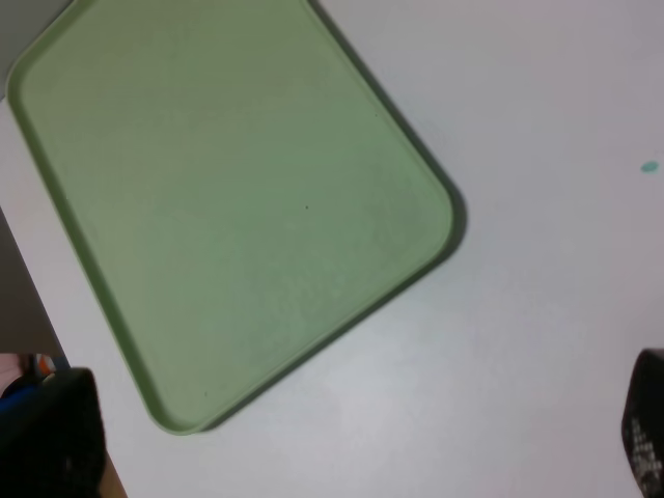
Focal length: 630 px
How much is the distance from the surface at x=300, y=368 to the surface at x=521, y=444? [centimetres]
15.0 centimetres

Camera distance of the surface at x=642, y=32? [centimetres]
37.7 centimetres

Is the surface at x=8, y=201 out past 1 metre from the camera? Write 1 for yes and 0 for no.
0

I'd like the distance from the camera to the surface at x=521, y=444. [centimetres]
37.0 centimetres

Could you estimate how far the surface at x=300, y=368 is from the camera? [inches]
17.0 inches

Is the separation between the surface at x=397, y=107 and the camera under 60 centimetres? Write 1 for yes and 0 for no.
1

